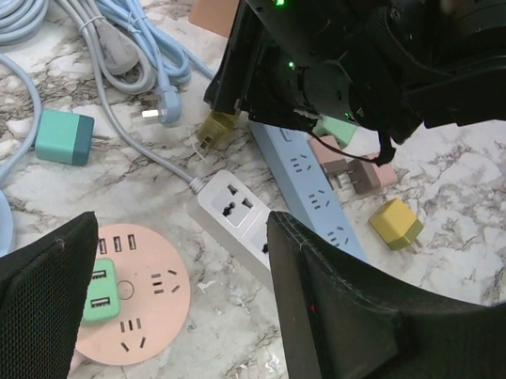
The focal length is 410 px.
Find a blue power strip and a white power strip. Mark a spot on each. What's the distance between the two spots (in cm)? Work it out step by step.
Blue power strip: at (308, 183), depth ~ 42.3 cm
White power strip: at (237, 216), depth ~ 37.7 cm
Offset in the image plane ~ 8.2 cm
Depth offset = 42.3 - 37.7 = 4.6 cm
Distance = sqrt(offset in the image plane**2 + depth offset**2) = sqrt(8.2**2 + 4.6**2) = 9.4 cm
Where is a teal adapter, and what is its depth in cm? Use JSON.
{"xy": [64, 137], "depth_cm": 35.2}
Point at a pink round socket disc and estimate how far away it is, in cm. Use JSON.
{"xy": [138, 292], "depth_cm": 32.2}
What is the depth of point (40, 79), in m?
0.397
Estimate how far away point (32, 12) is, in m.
0.383
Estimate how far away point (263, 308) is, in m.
0.384
